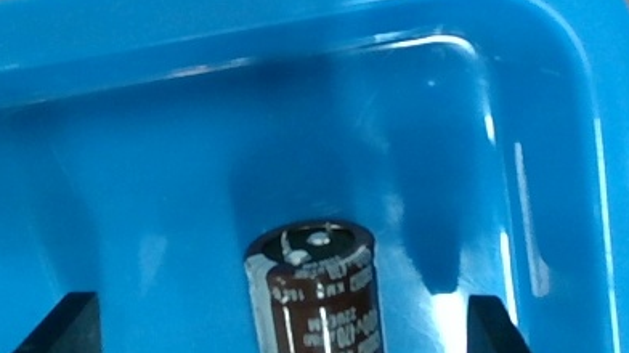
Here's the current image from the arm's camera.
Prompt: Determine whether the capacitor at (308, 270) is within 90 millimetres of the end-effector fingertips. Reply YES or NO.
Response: YES

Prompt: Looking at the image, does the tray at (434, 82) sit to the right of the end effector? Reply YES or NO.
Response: YES

